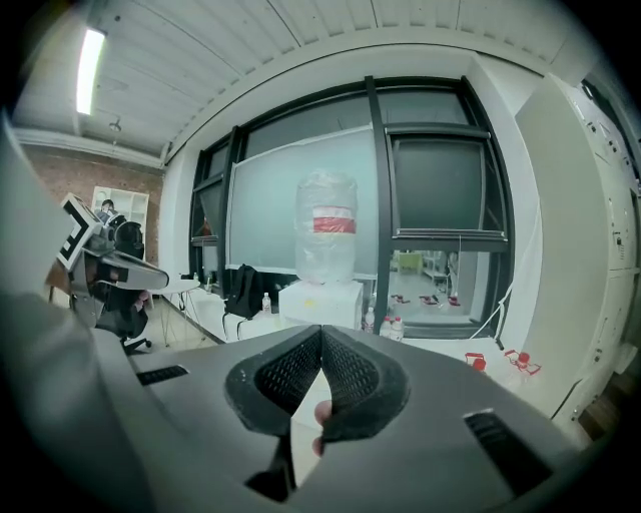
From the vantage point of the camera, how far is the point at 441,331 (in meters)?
0.845

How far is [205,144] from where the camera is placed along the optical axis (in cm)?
174.1

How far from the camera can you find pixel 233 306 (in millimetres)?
1228

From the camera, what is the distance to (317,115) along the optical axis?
1222mm

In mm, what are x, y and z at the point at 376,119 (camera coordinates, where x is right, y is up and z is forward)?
(414, 1015, 916)

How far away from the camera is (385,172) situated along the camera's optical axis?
36.31 inches

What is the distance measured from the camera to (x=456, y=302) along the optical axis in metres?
0.958

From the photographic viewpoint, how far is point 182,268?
177.7 centimetres

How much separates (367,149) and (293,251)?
101.9 cm

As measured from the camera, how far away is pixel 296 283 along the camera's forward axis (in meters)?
0.653

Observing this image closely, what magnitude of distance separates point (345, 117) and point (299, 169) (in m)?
0.663

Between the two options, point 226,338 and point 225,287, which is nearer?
point 226,338

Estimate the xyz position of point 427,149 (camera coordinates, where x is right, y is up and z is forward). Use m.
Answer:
(0.781, 0.756, 0.871)

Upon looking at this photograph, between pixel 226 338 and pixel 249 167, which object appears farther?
pixel 249 167

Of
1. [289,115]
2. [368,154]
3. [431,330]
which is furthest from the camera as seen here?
[289,115]

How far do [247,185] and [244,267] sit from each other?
87.9cm

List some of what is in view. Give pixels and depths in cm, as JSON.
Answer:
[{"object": "dispenser", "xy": [322, 300], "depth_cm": 50.5}]

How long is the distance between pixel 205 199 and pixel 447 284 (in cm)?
295.7
